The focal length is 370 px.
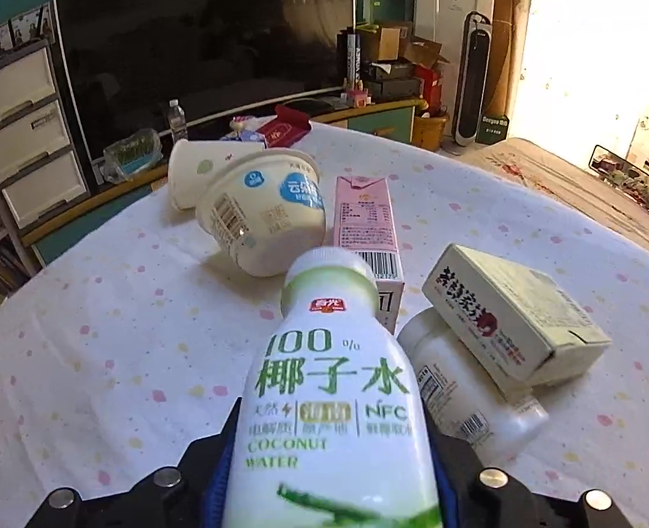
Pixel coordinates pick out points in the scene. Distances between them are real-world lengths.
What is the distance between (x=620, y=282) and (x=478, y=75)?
7.305 feet

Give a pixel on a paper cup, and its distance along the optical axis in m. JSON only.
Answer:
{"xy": [194, 170], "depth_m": 0.305}

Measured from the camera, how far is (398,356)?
0.101 metres

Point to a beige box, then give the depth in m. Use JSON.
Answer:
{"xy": [513, 314], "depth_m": 0.135}

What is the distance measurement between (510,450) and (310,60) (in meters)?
1.996

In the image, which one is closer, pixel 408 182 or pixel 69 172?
pixel 408 182

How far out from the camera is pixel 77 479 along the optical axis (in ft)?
0.476

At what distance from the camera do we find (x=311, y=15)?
1.596 metres

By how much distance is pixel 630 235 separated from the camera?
1.287m

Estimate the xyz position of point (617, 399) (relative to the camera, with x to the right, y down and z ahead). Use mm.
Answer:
(191, 80, 171)

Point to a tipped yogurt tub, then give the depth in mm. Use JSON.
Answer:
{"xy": [266, 218], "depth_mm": 217}

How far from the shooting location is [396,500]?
0.061 meters

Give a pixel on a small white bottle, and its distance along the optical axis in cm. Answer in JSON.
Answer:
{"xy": [470, 398], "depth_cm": 14.2}

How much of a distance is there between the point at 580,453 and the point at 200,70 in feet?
5.769

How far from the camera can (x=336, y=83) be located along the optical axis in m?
1.902

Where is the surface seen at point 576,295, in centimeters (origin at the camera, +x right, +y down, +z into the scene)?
(19.6, 1.7, 23.8)

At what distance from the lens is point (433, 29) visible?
197.4 centimetres

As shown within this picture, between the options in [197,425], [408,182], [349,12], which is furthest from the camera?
[349,12]

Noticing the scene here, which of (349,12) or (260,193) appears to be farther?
(349,12)

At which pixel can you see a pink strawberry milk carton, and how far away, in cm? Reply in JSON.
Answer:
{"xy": [368, 224], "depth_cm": 22.8}

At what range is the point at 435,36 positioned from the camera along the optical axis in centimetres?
199.8

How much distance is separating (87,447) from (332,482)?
180 mm
